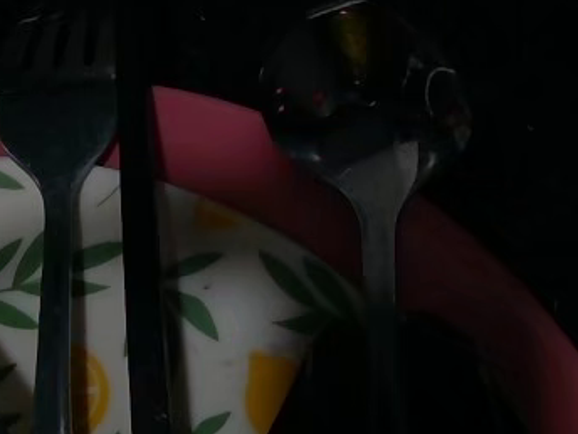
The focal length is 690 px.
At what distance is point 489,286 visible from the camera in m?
0.11

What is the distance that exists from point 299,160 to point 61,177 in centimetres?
4.3

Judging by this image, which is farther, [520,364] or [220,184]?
[220,184]

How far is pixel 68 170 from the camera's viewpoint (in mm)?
126

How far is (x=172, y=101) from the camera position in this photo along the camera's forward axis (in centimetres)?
13.4

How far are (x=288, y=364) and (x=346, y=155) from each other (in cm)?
3.8

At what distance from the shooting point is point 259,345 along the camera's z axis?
109 millimetres

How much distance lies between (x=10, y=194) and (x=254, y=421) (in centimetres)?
6.3

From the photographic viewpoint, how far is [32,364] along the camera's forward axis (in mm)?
114

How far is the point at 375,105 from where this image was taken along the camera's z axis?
12.0cm

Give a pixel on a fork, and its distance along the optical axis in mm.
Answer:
[51,132], 131 mm

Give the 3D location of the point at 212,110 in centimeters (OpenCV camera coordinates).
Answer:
(-1.5, -2.0, 13.2)

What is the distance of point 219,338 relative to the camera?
0.369 feet

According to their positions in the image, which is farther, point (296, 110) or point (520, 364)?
point (296, 110)

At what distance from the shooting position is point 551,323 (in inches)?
4.24

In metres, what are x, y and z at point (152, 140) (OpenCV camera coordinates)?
(-0.026, -0.014, 0.130)

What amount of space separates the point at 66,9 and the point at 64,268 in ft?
0.23

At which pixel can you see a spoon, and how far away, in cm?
(363, 98), 12.2 cm
